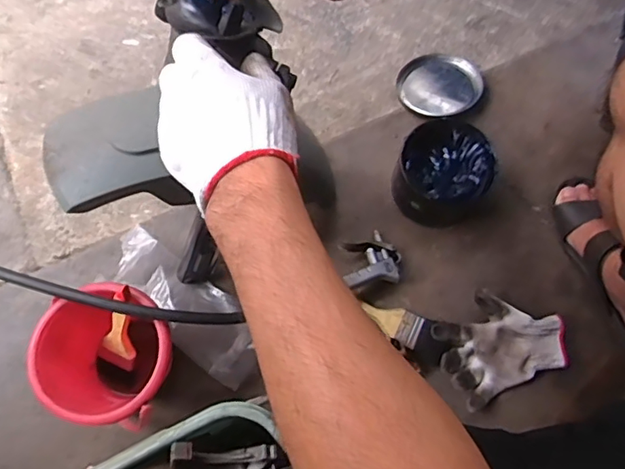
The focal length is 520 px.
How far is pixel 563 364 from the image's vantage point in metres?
0.688

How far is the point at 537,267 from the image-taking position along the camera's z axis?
74.2 cm

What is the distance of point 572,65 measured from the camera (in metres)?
0.838

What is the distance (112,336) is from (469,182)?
0.490 metres

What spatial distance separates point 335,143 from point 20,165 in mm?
478

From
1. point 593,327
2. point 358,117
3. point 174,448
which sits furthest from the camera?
point 358,117

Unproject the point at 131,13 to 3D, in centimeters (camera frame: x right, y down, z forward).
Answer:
(-31.8, -38.7, 92.0)

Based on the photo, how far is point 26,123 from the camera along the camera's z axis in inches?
32.44

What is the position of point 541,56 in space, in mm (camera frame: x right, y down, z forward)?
(368, -286, 840)

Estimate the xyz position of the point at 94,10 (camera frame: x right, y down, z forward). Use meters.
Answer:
(-0.391, -0.402, 0.940)

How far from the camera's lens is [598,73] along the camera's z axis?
2.737ft

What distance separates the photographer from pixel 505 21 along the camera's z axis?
35.02 inches

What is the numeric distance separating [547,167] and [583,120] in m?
0.087

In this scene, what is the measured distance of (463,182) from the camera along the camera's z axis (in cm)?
69.8

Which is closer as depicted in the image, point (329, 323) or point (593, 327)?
point (329, 323)

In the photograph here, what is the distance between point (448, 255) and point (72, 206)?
486mm

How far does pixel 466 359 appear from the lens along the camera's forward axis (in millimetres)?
690

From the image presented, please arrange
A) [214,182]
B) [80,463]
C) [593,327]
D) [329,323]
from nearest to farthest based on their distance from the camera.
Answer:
[329,323] → [214,182] → [80,463] → [593,327]

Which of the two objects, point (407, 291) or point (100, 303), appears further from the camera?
point (407, 291)

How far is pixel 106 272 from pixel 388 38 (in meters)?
0.571

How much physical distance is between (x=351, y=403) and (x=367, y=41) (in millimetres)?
748

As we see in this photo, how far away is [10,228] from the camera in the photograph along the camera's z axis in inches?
29.55

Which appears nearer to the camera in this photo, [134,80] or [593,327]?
[593,327]
